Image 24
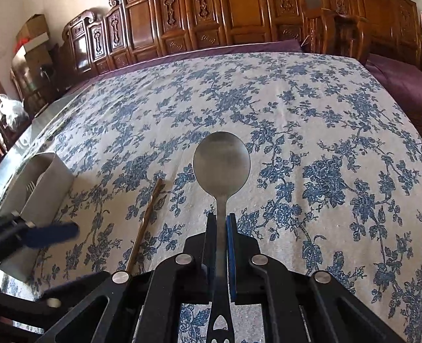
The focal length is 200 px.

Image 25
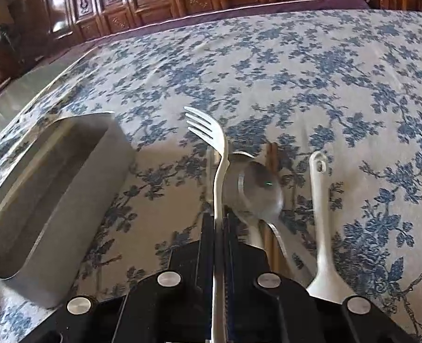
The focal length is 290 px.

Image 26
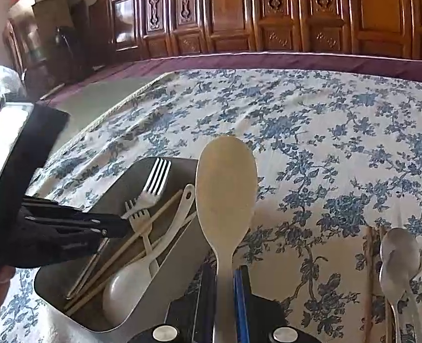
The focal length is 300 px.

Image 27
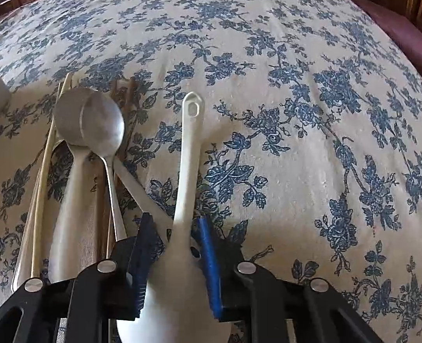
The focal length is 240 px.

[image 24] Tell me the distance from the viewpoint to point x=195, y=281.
3 inches.
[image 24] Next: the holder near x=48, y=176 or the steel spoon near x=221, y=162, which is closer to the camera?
The steel spoon.
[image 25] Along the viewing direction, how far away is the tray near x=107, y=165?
11 inches.
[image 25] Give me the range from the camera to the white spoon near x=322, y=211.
8 inches.
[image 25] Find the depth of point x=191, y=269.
4 inches.
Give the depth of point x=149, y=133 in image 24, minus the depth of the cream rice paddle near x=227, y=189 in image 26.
6 inches.
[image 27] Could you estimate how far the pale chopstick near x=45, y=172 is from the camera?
5 inches.
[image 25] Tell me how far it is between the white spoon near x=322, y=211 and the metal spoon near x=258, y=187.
2 inches.
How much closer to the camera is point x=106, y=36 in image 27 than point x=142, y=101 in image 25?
6 inches.
